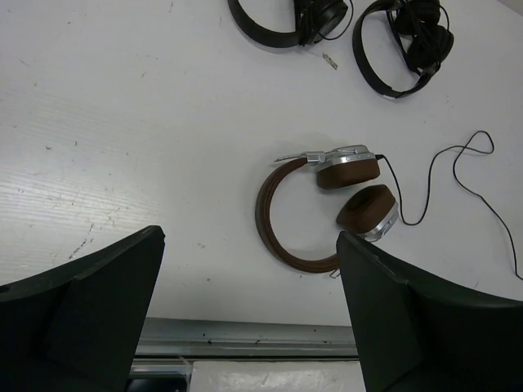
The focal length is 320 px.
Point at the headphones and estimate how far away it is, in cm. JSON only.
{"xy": [414, 18], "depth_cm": 49.5}
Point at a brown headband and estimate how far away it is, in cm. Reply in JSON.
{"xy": [328, 265], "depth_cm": 40.2}
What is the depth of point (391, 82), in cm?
53.2
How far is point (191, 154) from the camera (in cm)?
38.4
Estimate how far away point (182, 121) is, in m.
0.386
